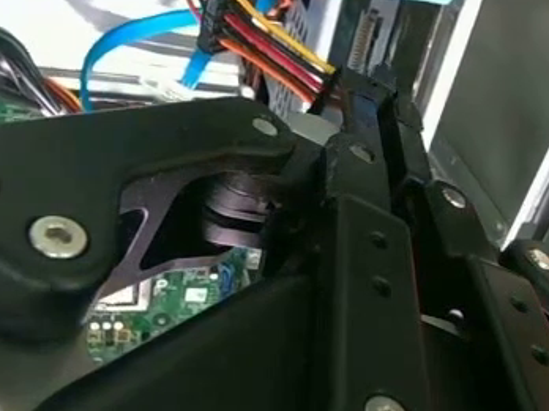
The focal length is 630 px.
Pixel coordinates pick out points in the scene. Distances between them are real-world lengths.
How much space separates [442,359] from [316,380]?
2.5cm

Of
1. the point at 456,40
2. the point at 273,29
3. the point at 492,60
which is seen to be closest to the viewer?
the point at 273,29

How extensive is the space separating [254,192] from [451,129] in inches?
8.33

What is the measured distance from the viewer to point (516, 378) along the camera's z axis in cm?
8.1

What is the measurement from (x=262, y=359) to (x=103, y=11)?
0.909 ft

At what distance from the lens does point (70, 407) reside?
64 mm

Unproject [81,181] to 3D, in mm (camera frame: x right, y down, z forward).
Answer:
(-25, -3, 85)

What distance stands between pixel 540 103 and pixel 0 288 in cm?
20.9

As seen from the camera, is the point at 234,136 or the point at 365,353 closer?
the point at 365,353

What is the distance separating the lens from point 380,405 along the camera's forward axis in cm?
6.9

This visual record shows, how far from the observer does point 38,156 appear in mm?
85

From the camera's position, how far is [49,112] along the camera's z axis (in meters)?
0.259

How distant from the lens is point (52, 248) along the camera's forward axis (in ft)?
0.244

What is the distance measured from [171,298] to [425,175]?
1.010 feet

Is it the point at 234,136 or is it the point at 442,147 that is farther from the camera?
the point at 442,147

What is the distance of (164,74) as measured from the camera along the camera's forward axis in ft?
1.107

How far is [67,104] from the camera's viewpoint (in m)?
0.264

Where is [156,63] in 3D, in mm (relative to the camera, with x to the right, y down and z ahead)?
(-62, -76, 333)

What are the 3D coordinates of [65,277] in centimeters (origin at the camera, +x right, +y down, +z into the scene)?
(-2.3, 0.8, 7.2)

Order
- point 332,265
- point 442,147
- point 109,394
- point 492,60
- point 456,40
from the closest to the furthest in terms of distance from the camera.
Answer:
1. point 109,394
2. point 332,265
3. point 456,40
4. point 492,60
5. point 442,147

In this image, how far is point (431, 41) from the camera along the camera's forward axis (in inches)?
7.05
